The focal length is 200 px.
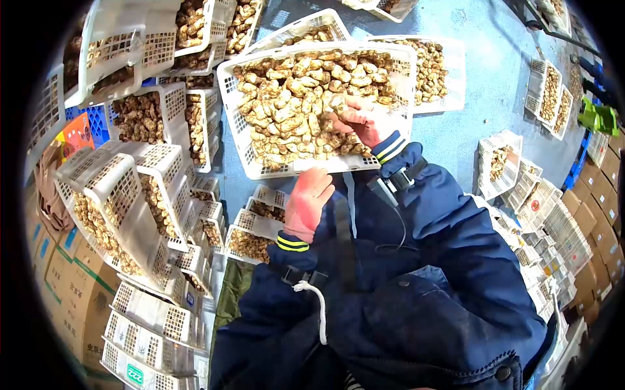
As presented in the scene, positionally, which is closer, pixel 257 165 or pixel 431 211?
pixel 431 211

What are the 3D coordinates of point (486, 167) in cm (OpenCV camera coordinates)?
(108.9, -18.7, 104.1)

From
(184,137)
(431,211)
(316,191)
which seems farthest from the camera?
(184,137)

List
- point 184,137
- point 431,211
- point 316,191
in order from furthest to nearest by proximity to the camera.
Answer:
point 184,137, point 316,191, point 431,211

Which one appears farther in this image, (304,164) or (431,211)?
(304,164)

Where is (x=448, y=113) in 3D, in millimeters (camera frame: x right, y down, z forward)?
(672, -452, 897)

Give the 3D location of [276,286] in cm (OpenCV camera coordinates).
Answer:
(-8.9, 15.8, 31.5)

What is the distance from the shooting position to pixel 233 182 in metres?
1.11

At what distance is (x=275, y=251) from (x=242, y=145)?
1.057 ft

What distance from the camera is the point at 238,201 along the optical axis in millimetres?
1194

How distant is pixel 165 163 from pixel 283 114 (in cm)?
33.2

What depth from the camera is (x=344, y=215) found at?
0.49m

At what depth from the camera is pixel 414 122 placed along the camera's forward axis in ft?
3.12

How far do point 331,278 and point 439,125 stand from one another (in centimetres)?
101.5

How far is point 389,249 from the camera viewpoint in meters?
0.42

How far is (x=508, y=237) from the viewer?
855 mm

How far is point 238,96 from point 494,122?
139.8cm

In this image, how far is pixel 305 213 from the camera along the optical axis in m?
0.38

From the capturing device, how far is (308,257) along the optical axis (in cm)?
35.9

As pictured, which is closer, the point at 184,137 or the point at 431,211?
the point at 431,211

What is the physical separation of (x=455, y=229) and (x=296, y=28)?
2.081 ft

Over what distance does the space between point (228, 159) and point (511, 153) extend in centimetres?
188.3

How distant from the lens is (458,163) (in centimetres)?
113.6
